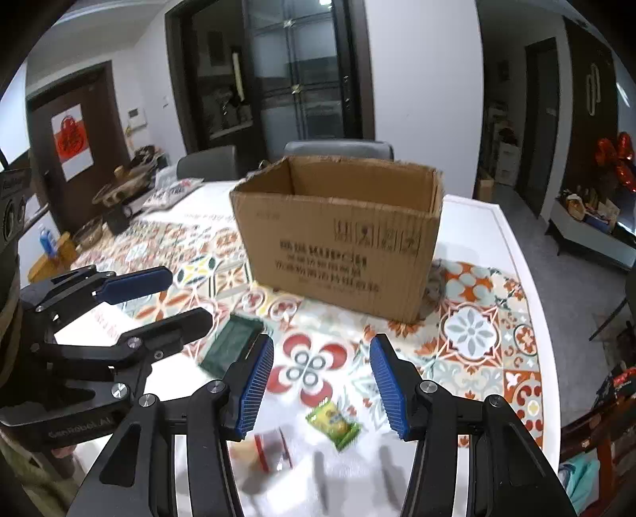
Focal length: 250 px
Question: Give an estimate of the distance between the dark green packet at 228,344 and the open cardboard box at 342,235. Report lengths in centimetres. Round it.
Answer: roughly 19 centimetres

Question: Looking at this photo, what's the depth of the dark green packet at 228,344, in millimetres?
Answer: roughly 274 millimetres

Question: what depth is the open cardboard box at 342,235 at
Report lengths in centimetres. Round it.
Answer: roughly 23 centimetres

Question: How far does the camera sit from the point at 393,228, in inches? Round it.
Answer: roughly 8 inches

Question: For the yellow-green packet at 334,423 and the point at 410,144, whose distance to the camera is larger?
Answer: the point at 410,144

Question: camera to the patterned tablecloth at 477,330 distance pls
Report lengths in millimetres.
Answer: roughly 261 millimetres

